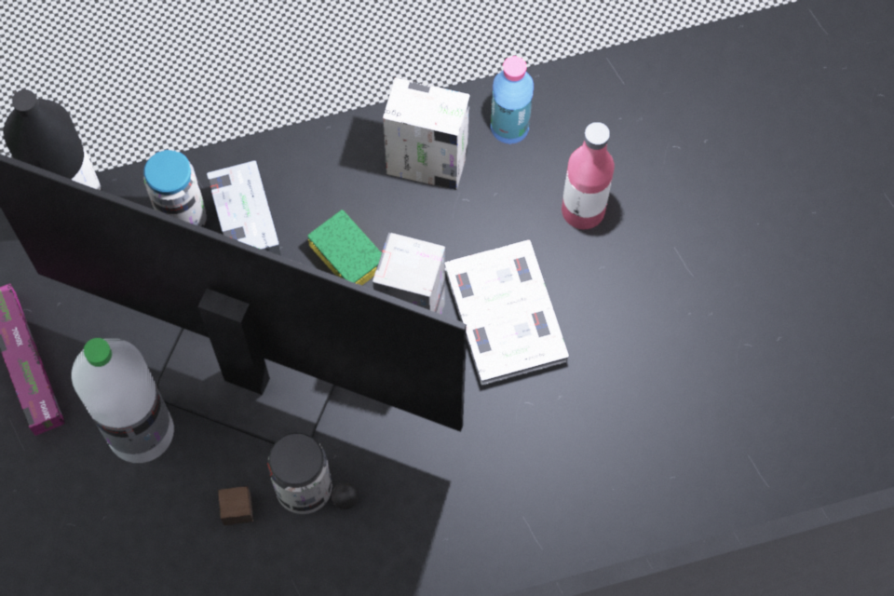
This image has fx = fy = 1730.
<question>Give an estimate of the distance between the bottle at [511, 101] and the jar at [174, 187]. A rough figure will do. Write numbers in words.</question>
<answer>forty-six centimetres</answer>
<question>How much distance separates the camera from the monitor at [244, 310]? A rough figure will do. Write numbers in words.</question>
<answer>two hundred four centimetres</answer>
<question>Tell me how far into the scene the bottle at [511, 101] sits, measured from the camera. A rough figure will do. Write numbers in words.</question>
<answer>two hundred thirty-two centimetres</answer>
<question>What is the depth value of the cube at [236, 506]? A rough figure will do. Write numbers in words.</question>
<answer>two hundred twenty centimetres</answer>
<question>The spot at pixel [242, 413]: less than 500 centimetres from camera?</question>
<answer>yes</answer>
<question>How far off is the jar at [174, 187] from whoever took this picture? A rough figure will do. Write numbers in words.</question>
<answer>two hundred twenty-four centimetres</answer>
